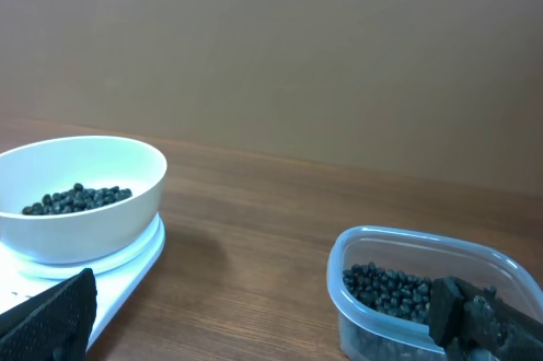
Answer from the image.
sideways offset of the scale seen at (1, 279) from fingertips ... 9 inches left
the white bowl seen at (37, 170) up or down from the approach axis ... down
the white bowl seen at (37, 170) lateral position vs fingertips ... 10 inches left
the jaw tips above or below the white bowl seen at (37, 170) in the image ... below
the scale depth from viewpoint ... 12 inches
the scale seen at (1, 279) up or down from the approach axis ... down
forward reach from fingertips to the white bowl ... 10 inches
